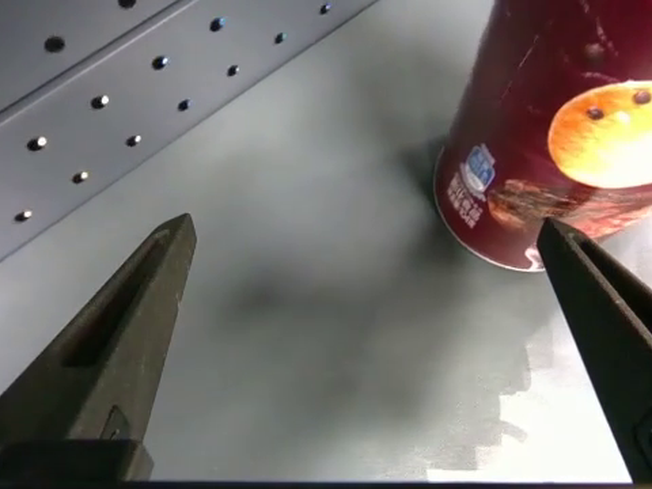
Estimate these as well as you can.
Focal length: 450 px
How much distance separates the camera from pixel column 408, row 148?
Answer: 19.0 centimeters
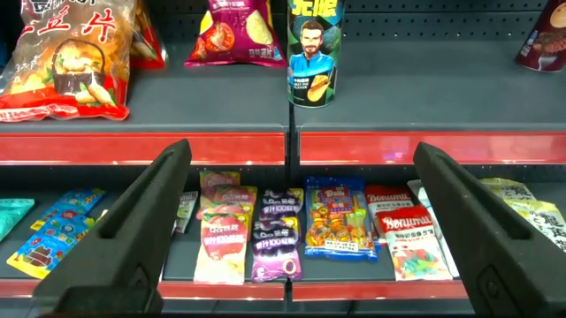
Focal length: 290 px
How much distance separates the camera from pixel column 319, row 69?
Answer: 34.7 centimeters
